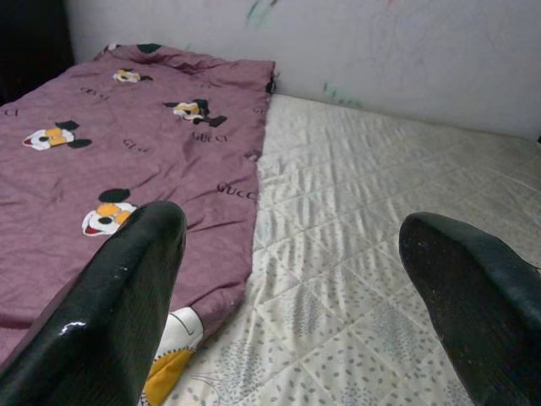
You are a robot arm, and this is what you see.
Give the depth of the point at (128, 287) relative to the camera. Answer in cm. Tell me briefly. Close to 6.3 cm.
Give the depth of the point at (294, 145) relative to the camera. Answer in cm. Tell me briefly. Close to 98.4 cm.
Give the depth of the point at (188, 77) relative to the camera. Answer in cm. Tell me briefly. Close to 122.5 cm.
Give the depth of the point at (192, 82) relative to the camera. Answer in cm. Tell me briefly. Close to 119.6 cm.
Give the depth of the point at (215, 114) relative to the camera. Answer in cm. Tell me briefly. Close to 102.7 cm.
